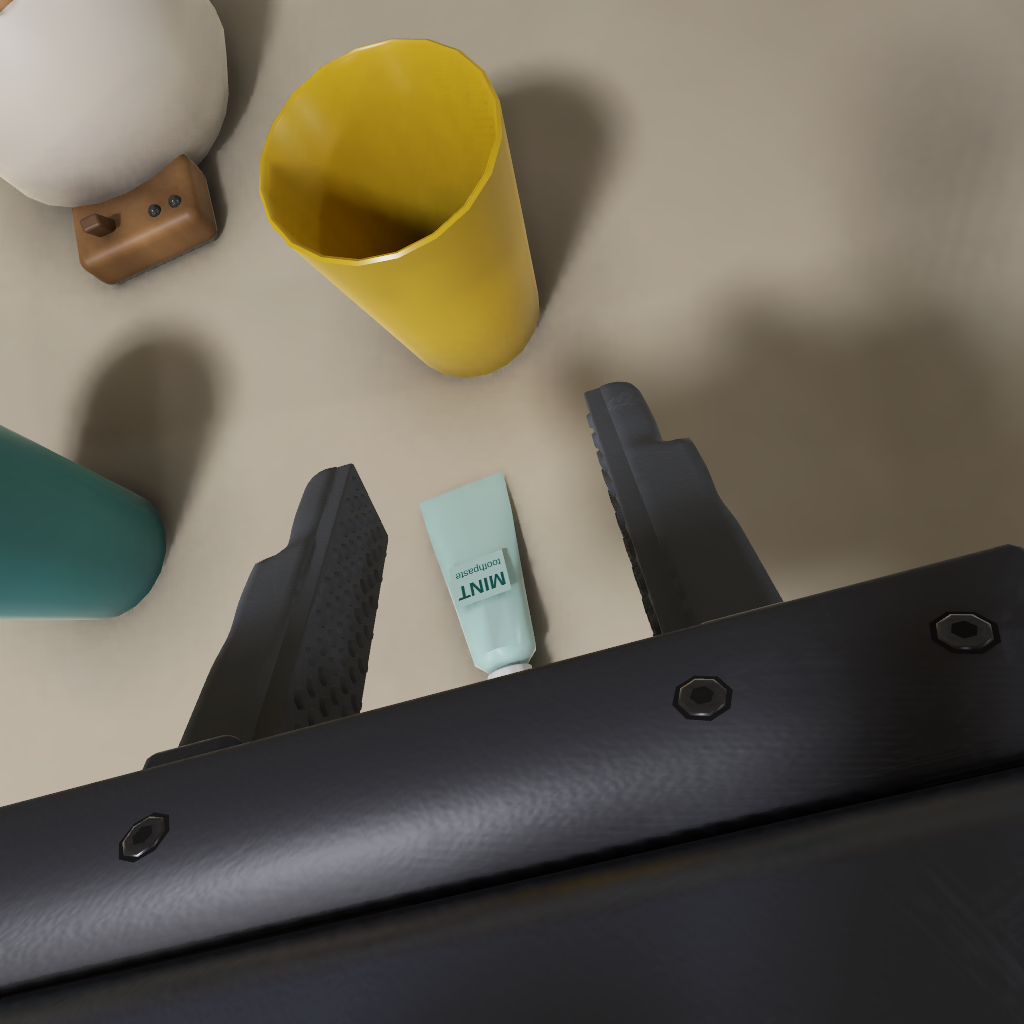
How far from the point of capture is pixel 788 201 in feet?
0.903

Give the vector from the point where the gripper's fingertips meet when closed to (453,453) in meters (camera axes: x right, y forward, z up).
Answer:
(-0.016, 0.127, 0.013)

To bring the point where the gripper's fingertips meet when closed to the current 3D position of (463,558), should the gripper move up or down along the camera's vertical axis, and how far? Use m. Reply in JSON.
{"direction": "down", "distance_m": 0.026}

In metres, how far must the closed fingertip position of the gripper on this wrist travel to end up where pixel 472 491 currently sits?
0.120

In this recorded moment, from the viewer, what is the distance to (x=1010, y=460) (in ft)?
0.779

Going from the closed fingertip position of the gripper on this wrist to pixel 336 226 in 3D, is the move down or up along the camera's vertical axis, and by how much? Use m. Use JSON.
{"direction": "up", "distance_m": 0.085}

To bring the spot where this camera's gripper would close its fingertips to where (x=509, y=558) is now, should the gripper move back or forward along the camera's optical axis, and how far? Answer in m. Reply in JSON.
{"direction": "forward", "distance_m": 0.103}

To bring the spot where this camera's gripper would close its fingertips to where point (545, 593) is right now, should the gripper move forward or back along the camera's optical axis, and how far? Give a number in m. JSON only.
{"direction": "forward", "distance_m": 0.107}

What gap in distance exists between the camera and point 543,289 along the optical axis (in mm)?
290

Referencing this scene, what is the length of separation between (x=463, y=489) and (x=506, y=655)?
0.067 meters

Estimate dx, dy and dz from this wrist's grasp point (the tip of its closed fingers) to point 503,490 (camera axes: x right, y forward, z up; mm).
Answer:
(3, 116, -1)

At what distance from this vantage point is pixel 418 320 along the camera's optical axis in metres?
0.234

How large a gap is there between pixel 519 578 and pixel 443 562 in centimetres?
2.9

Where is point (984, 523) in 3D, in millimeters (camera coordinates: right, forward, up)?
(149, 235, -4)

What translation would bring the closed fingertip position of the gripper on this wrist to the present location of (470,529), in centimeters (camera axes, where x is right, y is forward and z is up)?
(-0.8, 11.1, -1.5)

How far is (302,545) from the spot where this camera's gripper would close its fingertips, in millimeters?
43

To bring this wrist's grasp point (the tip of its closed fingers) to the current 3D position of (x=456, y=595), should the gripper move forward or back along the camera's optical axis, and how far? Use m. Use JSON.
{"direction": "forward", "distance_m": 0.098}

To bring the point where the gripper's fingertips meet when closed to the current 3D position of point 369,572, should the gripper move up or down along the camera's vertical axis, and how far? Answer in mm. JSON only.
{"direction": "down", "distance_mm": 21}

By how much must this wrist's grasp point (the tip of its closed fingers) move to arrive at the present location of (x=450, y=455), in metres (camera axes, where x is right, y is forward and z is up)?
(-0.017, 0.128, 0.012)

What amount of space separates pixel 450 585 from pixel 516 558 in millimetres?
25
